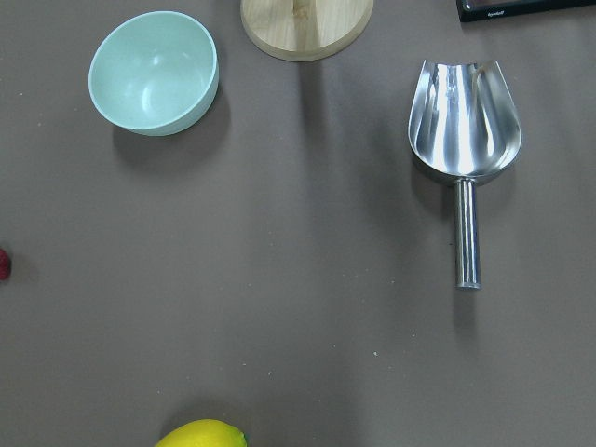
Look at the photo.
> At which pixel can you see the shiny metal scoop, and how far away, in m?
<463, 121>, 0.401 metres
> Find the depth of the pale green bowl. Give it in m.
0.481
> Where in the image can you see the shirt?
Can't see any shirt
